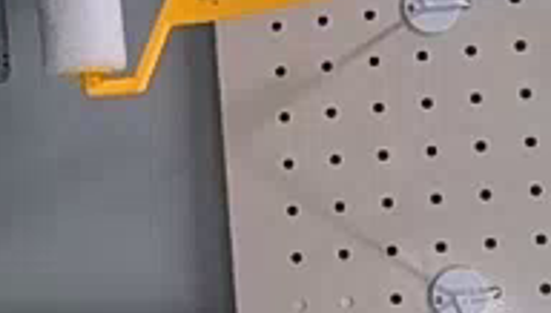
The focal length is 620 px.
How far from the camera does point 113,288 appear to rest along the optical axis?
0.428 metres

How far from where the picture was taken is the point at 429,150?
380 millimetres

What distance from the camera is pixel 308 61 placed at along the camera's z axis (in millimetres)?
389

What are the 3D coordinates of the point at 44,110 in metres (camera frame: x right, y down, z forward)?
(-0.166, -0.033, 0.440)

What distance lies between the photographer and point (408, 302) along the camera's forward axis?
37.4 centimetres

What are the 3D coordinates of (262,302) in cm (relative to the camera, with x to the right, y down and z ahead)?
(-0.8, 9.1, 38.4)

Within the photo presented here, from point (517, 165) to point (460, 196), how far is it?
1.51 inches

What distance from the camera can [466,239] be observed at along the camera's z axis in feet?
1.222

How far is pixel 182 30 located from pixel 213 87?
0.153 feet

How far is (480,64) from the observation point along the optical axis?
0.377 m

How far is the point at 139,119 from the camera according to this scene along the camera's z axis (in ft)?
1.418

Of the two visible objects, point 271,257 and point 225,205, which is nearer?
point 271,257

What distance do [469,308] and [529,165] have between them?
0.092 meters

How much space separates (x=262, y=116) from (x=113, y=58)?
0.114 m

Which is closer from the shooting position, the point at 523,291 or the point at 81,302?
the point at 523,291

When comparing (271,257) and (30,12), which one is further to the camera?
(30,12)

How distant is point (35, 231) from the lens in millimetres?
436

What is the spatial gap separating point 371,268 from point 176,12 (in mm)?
188

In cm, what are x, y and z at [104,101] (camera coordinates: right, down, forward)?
(-12.1, -3.9, 43.6)

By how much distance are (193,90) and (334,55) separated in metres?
0.103

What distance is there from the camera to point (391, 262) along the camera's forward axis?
1.233ft
